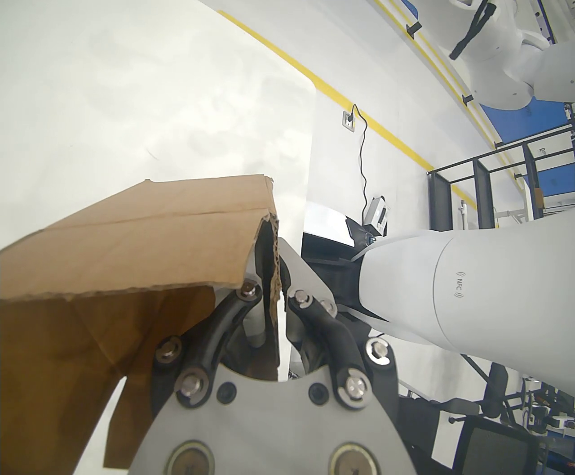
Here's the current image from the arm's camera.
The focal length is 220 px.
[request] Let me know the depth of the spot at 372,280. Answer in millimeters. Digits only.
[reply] 472
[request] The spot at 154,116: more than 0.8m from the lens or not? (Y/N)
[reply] N
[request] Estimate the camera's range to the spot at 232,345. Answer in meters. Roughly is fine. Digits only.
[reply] 0.08
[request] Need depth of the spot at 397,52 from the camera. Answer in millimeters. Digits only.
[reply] 2056
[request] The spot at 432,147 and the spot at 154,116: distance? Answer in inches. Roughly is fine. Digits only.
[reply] 108
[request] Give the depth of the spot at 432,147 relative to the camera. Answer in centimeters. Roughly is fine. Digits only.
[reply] 219
